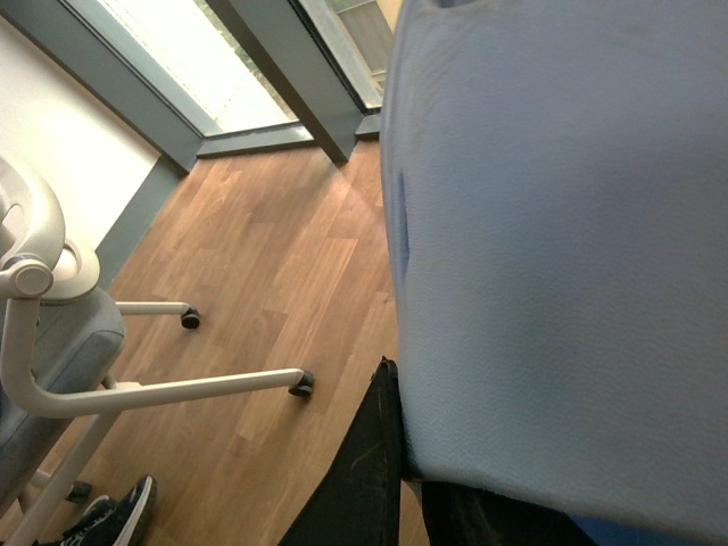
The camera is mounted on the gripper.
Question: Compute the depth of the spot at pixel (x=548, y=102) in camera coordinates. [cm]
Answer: 6.9 cm

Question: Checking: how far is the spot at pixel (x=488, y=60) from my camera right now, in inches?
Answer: 2.9 in

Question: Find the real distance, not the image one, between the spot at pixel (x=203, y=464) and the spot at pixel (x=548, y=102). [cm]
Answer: 105.5 cm

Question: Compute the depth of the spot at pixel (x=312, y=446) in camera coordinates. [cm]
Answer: 84.3 cm

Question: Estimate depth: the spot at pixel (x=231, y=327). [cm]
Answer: 114.9 cm

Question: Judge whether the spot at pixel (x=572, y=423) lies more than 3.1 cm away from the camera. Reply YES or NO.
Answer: YES

